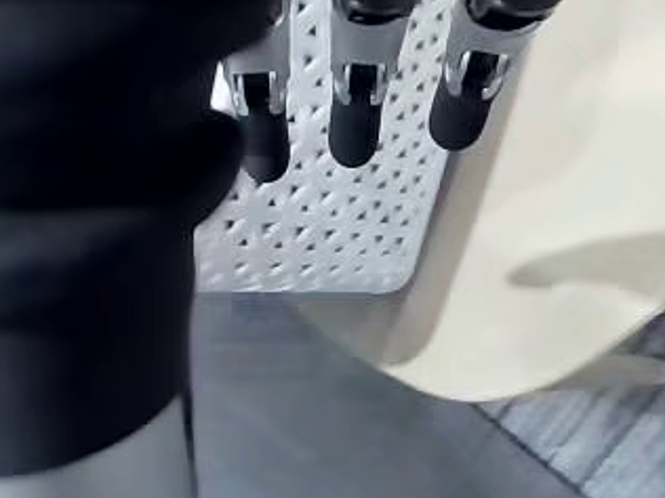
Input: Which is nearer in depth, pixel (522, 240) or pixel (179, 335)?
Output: pixel (179, 335)
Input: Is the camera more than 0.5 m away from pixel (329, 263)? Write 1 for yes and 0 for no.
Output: 0
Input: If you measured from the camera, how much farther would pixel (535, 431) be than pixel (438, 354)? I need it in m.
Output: 0.428
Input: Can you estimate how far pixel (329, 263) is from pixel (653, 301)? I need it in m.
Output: 0.134
